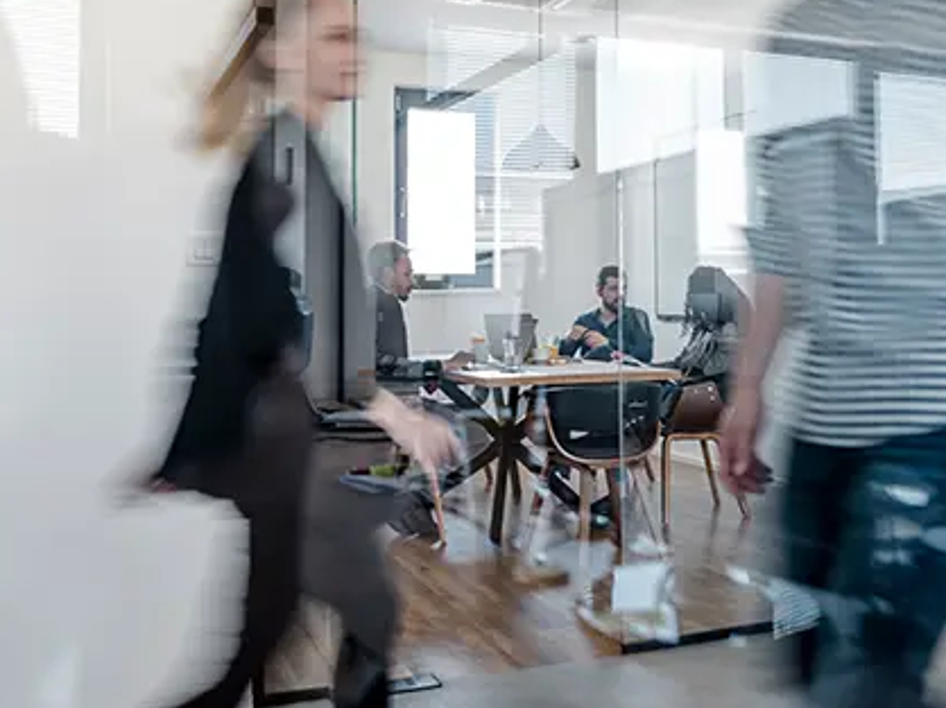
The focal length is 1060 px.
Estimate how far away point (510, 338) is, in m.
4.223
